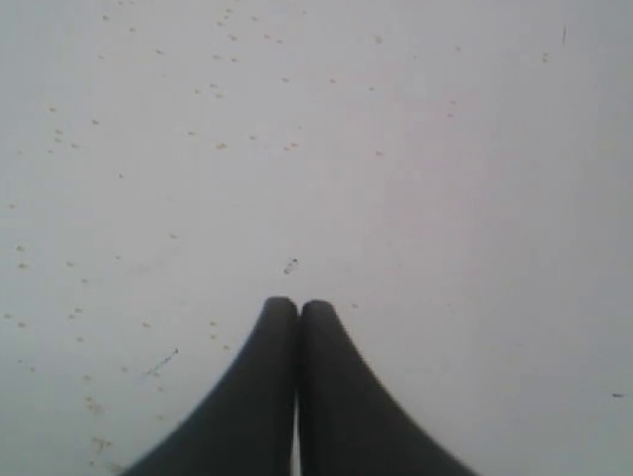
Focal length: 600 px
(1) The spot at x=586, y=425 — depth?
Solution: 0.253 m
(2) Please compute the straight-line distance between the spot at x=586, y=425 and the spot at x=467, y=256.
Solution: 0.082 m
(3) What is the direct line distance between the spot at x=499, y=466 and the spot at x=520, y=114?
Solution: 0.152 m
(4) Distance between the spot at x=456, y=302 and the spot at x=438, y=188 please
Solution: 0.051 m
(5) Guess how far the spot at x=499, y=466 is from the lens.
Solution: 0.248 m
